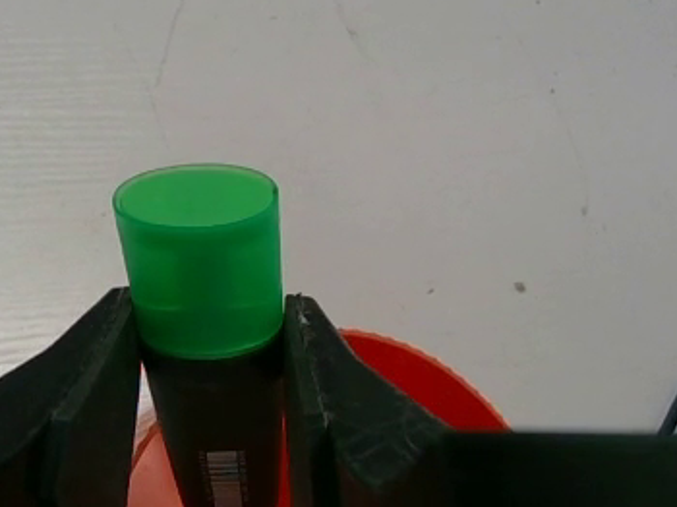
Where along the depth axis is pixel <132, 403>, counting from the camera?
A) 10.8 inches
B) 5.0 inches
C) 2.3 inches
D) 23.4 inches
B

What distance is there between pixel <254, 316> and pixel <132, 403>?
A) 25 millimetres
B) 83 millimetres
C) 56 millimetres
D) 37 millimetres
A

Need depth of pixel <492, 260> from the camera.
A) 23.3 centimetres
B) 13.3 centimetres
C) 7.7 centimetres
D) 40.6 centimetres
D

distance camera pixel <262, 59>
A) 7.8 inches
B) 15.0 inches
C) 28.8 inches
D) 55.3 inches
B

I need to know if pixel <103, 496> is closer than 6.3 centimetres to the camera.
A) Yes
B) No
B

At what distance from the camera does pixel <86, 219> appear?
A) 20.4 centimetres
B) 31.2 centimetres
B

